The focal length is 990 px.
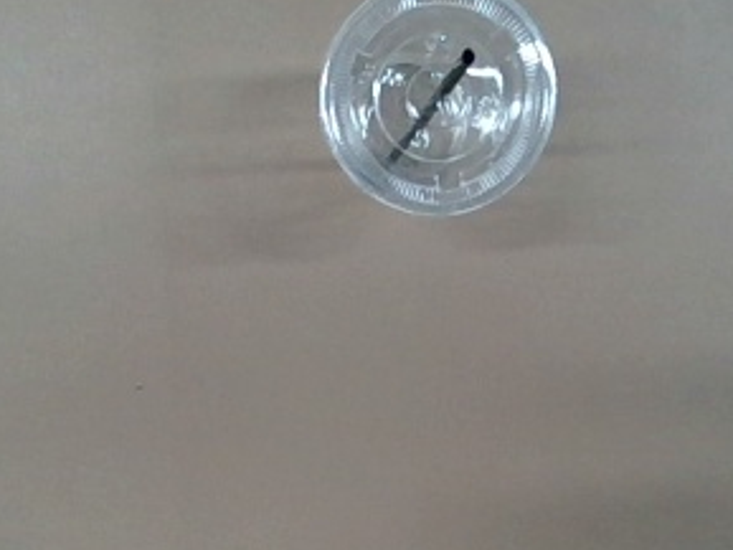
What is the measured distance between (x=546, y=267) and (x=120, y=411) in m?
0.262

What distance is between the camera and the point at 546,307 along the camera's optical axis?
573 millimetres

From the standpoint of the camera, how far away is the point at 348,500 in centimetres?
57.9

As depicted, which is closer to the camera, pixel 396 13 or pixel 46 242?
pixel 396 13

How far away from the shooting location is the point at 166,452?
57.1cm

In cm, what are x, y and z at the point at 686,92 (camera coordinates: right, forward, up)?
(17.7, 56.4, 10.0)

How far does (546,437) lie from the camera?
0.580 metres

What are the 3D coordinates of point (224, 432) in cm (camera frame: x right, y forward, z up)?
(-8.4, 57.2, -9.3)

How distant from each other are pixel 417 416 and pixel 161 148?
21.3 cm

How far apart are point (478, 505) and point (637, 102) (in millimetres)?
248

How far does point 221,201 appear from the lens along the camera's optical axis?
1.834ft

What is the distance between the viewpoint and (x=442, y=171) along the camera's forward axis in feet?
1.415

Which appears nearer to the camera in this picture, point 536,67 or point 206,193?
point 536,67

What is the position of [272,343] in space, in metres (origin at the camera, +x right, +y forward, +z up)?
(-0.055, 0.568, -0.040)

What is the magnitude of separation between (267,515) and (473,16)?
31.4cm

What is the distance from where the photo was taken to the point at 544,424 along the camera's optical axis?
57.9 centimetres

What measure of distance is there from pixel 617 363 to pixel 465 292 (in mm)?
99

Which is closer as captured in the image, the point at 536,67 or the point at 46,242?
the point at 536,67

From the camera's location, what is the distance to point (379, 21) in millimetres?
414

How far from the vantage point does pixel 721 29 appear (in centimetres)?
56.2

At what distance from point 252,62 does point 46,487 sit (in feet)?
0.908
